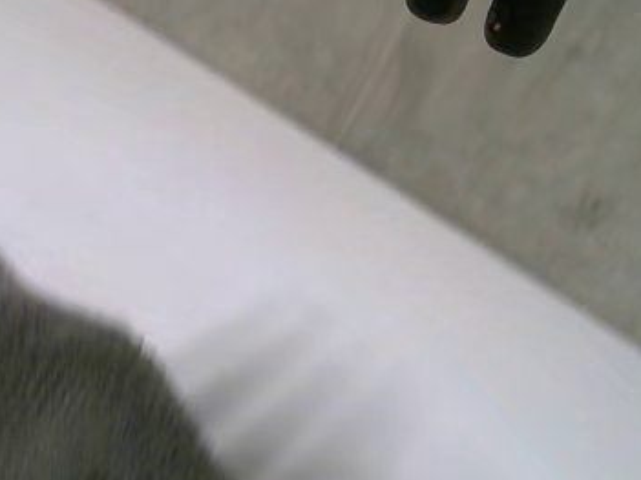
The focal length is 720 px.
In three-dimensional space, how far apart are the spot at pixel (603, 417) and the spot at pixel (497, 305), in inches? About 3.8in
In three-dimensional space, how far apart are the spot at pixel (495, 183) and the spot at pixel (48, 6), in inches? About 16.8in
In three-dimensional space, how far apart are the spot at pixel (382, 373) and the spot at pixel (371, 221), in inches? About 6.1in
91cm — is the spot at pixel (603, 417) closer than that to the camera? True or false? True
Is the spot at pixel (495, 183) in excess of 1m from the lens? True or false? False
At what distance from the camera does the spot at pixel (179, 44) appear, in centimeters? About 70.8cm
